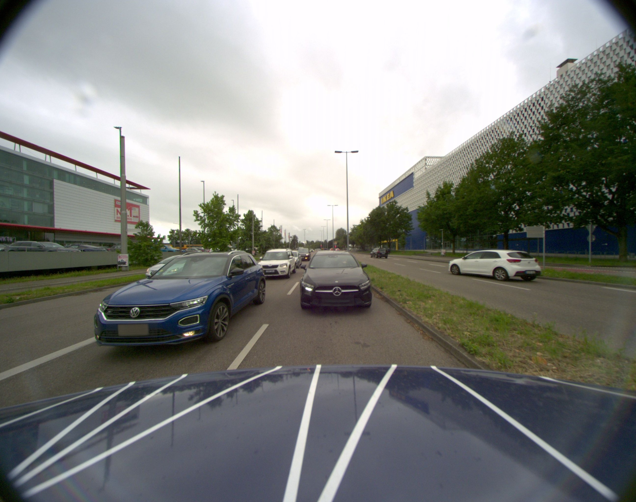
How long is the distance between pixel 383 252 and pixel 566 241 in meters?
28.8

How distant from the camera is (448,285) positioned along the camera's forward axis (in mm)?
9581

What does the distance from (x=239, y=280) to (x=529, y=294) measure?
9.32 metres

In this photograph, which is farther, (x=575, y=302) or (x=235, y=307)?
(x=575, y=302)

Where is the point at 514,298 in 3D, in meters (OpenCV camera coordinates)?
(6.25, 1.43, 7.15)

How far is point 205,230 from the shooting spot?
33317mm

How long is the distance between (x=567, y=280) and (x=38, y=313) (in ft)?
66.3

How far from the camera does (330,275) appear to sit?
5728 millimetres

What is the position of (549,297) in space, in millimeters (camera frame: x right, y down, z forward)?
(7461, 1421, 7245)

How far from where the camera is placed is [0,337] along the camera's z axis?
4768 millimetres

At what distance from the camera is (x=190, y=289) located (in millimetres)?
3935

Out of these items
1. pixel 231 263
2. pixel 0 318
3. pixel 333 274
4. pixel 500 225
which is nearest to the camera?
pixel 231 263

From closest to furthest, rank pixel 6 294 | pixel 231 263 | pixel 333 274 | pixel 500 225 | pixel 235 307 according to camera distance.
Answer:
pixel 235 307
pixel 231 263
pixel 333 274
pixel 6 294
pixel 500 225

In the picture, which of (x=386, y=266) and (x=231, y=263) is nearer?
(x=231, y=263)

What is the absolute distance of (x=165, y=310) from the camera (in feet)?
10.5

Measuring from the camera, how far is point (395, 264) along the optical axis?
21.7 meters

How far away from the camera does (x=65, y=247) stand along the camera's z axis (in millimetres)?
19431

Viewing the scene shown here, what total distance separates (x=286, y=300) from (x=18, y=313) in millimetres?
8090

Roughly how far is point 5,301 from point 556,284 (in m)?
20.6

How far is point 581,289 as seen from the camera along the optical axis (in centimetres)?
865

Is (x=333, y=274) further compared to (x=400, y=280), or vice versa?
(x=400, y=280)

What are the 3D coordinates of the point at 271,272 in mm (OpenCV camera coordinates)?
(-2387, 954, 11291)

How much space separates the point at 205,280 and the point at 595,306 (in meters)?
10.5
